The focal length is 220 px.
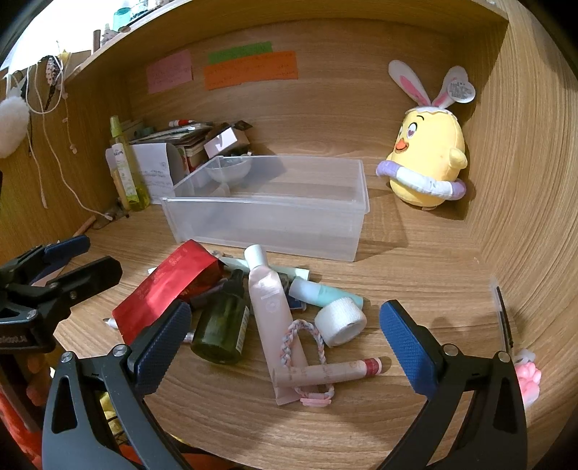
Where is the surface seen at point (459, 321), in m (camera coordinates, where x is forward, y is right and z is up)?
(0.168, 0.182, -0.085)

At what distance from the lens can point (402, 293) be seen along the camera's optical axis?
21.2 cm

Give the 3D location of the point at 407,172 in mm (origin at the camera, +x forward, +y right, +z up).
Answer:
(278, 178, 99)

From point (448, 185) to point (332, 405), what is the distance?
12.10 inches

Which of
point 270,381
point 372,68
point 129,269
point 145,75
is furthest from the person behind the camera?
point 145,75

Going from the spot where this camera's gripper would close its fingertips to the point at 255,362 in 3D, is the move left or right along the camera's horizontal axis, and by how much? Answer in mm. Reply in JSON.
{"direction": "left", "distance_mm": 26}

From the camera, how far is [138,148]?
0.352m

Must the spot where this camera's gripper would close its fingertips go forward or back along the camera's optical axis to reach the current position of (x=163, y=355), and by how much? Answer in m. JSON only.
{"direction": "back", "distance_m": 0.057}

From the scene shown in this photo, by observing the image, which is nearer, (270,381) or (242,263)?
(270,381)

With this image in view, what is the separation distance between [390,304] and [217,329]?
0.128m

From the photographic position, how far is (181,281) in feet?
0.629

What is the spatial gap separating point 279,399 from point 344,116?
0.463 m

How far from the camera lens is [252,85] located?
38.2 centimetres

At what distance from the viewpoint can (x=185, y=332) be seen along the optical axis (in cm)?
9.6

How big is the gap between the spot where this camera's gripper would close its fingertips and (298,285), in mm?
80

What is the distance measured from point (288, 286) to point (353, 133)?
0.352m

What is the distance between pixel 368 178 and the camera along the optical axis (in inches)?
17.45

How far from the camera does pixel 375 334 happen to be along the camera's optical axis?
17.9cm

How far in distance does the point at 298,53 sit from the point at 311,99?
105 millimetres

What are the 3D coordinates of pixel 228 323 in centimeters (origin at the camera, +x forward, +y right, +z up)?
(16.6, -4.5, -6.6)

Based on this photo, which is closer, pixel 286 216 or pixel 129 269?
pixel 286 216

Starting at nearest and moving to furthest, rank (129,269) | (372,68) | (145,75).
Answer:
(129,269) → (372,68) → (145,75)

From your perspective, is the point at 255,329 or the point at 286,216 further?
the point at 286,216

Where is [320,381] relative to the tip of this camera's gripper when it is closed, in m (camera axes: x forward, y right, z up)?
(0.004, 0.024, -0.063)

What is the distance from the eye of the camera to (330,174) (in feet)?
1.148

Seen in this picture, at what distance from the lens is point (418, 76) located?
288 millimetres

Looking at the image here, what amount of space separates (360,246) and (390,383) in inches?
6.92
